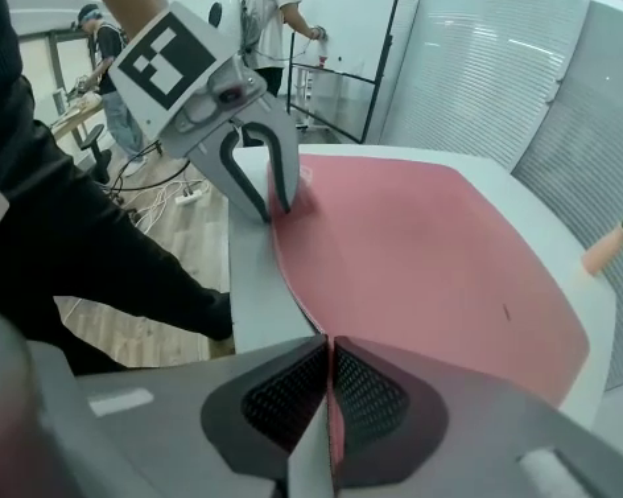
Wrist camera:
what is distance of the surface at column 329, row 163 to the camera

31.6 centimetres

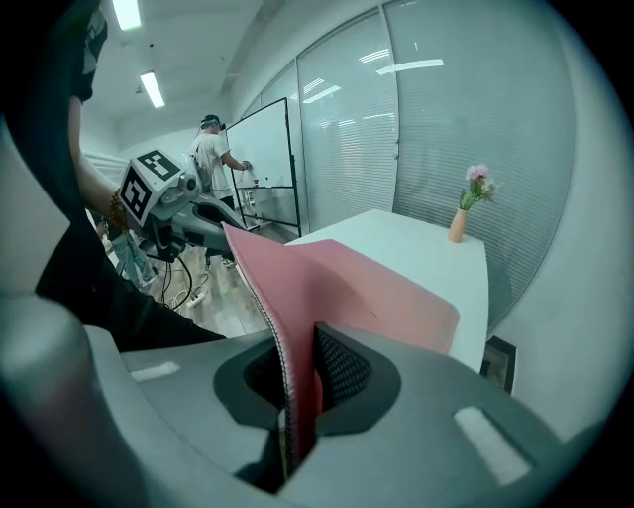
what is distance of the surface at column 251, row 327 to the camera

105.6 centimetres

